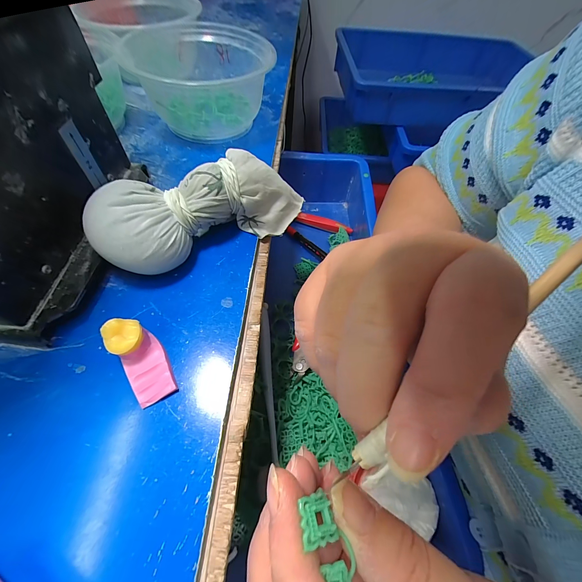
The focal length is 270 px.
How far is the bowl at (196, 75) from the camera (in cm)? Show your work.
Edge pixels: (117, 57), (277, 57)
Real size ≈ 16.2 cm
Size in the image = 277 − 117 = 160 px
Depth = focal length × real size / size in the image = 270 × 16.2 / 160 = 27.3 cm
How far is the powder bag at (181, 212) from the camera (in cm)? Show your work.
Edge pixels: (88, 242), (289, 185)
Real size ≈ 14.8 cm
Size in the image = √((289 − 88)² + (242 − 185)²) = 209 px
Depth = focal length × real size / size in the image = 270 × 14.8 / 209 = 19.1 cm
